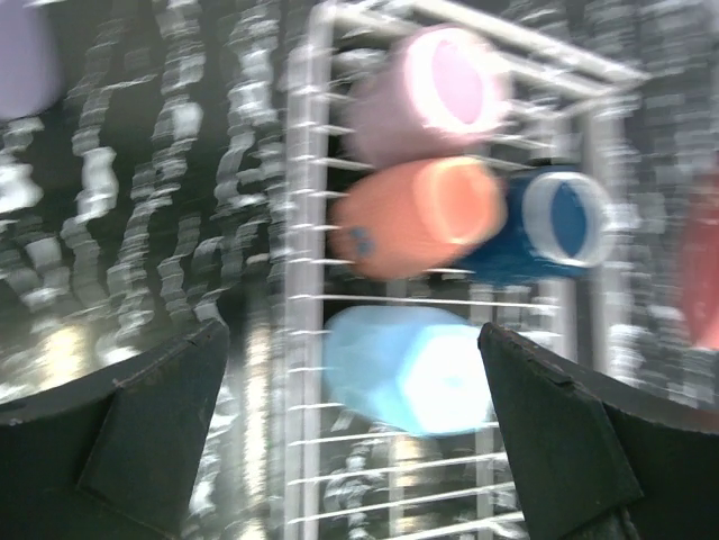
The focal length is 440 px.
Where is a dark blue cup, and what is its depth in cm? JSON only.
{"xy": [555, 235], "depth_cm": 30.3}
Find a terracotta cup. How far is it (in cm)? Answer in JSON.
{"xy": [412, 216], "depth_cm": 25.7}
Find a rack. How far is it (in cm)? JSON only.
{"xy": [363, 480], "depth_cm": 37.2}
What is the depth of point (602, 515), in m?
0.078
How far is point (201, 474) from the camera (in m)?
0.325
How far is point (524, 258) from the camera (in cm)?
31.8
